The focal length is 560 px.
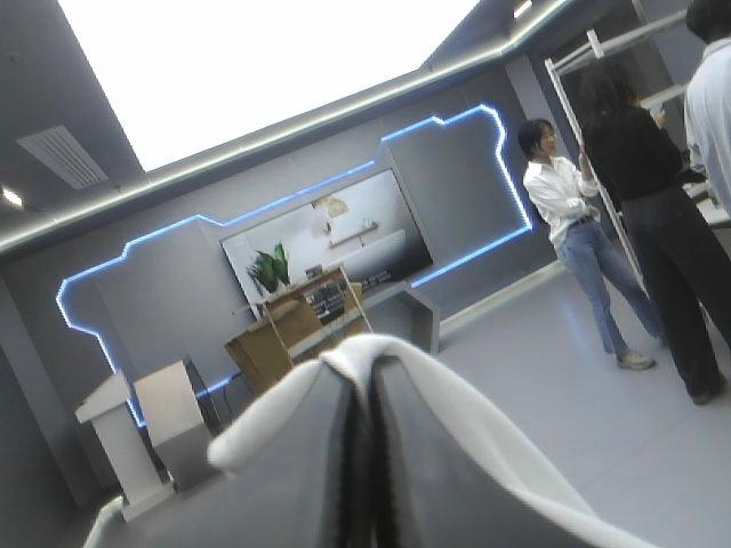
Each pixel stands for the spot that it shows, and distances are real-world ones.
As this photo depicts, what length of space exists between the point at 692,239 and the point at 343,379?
276.7 cm

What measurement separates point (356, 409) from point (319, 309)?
475.1 cm

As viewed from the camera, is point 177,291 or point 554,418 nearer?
point 554,418

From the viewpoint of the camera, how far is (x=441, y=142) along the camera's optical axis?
257.02 inches

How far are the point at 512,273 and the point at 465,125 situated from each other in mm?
1822

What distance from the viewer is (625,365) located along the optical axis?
11.384ft

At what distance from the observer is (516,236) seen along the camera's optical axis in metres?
6.458

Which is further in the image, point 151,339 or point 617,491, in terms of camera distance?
point 151,339

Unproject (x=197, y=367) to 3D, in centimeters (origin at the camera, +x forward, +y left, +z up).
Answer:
(533.2, 154.1, -114.2)

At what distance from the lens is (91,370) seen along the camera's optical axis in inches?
206.04

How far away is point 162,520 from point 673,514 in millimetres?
3656

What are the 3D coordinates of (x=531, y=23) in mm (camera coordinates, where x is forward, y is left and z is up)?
(6251, -1873, 2448)

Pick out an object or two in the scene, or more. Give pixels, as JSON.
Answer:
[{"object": "T-shirt", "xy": [480, 424]}]

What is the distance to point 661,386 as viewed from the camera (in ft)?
10.096

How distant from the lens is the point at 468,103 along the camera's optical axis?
6.725 meters

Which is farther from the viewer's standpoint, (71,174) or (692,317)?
(71,174)

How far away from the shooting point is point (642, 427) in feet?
9.123

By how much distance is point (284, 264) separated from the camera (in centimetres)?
567.8
